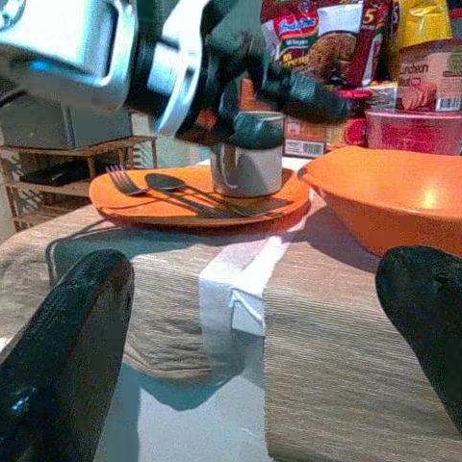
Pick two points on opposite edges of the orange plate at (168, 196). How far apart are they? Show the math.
Actual span ≈ 21.0 cm
Endpoints: (89, 195), (307, 198)
Span in pixels = √((307 - 89)² + (198 - 195)²) = 218 px
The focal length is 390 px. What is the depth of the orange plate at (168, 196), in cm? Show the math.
Distance from the camera = focal length · actual span / span in pixels = 390 · 21.0 / 218 = 37.6 cm
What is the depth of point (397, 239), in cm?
23.7
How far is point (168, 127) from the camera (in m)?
0.226
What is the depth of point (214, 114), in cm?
23.2
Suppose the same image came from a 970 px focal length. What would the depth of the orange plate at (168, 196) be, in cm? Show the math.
Distance from the camera = focal length · actual span / span in pixels = 970 · 21.0 / 218 = 93.4 cm
